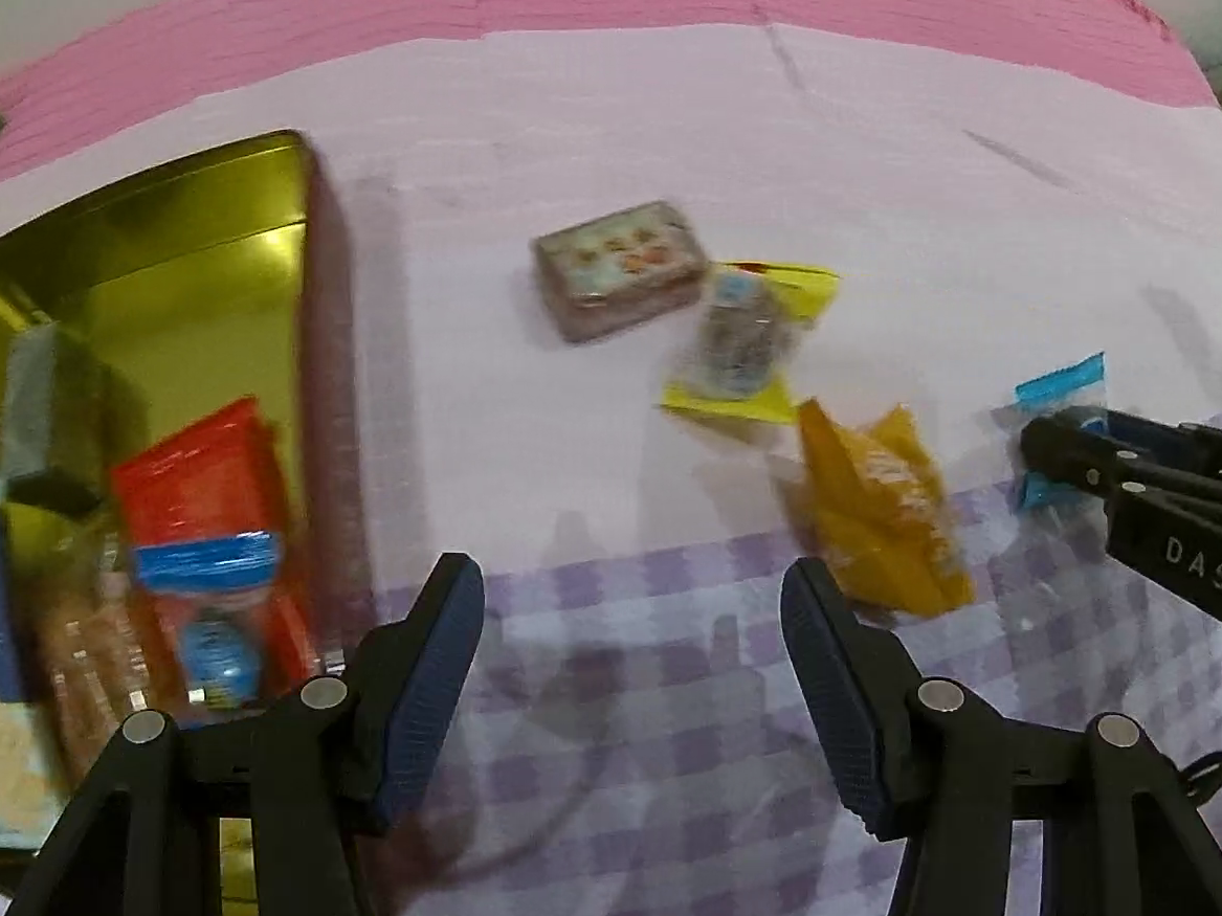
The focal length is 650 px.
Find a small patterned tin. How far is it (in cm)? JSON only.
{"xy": [619, 265], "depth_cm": 19.3}
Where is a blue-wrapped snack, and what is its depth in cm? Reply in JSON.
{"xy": [214, 612], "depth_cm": 13.5}
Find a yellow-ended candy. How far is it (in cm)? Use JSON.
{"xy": [739, 340], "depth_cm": 19.3}
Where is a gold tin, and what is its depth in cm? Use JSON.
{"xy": [133, 233], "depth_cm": 19.0}
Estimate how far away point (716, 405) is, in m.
0.19
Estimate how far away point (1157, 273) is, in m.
0.25
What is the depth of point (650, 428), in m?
0.20
